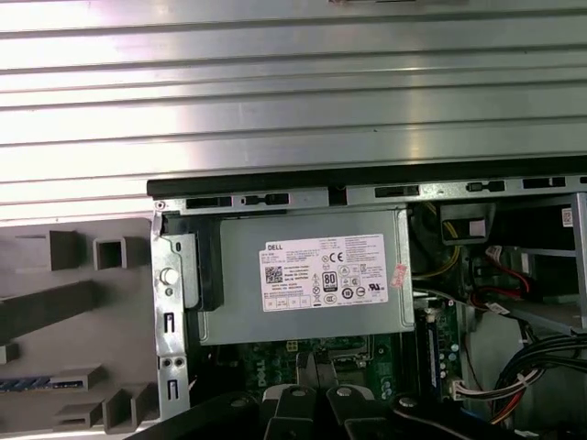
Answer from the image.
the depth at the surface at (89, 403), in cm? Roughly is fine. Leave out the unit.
36
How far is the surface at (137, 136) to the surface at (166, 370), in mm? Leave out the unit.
267
